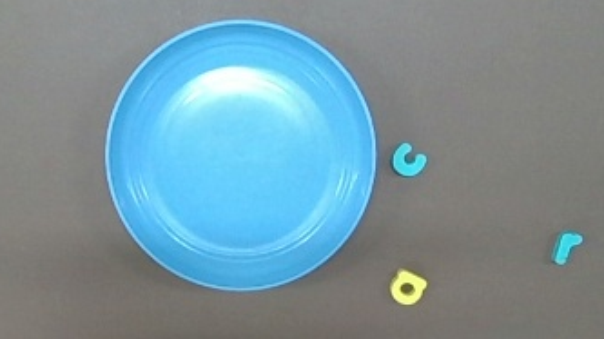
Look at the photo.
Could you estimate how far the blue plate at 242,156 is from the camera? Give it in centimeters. I'd estimate 53.6 centimeters.
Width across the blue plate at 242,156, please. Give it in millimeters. Close to 200 millimeters.
